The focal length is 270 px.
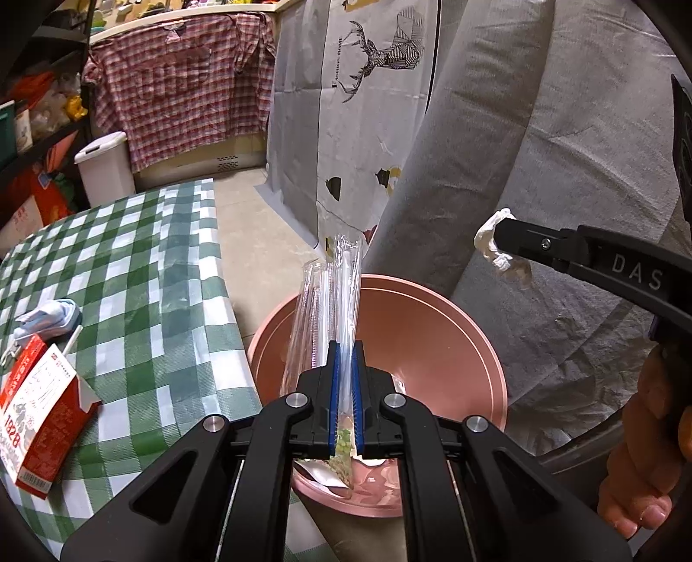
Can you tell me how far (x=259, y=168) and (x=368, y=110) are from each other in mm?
950

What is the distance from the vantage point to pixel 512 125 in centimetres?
21.9

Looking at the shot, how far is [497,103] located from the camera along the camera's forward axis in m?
0.213

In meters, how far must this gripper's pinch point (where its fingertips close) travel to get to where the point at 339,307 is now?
0.023

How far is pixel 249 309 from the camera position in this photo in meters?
0.601

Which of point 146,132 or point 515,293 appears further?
point 146,132

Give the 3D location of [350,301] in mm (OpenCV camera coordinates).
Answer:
(2, 10, 138)

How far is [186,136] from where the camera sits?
832 millimetres

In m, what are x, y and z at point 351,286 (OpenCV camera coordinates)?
(0.003, 0.003, 0.142)

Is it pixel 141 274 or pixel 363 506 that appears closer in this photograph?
pixel 363 506

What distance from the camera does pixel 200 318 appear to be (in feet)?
0.619

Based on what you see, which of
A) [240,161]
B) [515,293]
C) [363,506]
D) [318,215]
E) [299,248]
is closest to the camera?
[363,506]

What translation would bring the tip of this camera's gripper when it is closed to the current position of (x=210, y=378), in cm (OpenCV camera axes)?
(-9.2, 3.2, 2.5)

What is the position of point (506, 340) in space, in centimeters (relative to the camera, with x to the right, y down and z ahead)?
(20.5, 7.5, 29.2)

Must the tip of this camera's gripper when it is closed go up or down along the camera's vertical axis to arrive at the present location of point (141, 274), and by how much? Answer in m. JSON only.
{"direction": "up", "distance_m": 0.042}

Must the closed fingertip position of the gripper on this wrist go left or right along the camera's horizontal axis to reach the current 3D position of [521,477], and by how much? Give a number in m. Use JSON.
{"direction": "right", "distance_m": 0.043}

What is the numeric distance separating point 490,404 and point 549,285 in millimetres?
143

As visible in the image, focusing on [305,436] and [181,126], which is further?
[181,126]

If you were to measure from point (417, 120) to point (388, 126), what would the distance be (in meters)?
0.064

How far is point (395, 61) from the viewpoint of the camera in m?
0.316

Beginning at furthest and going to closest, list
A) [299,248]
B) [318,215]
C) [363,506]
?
1. [299,248]
2. [318,215]
3. [363,506]

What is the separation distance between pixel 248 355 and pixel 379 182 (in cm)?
38.3

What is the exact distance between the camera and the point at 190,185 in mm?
357

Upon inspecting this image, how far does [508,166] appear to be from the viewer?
24.9cm

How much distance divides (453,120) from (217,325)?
32.2cm

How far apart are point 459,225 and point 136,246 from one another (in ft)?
1.321

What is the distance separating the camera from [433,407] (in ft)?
1.040
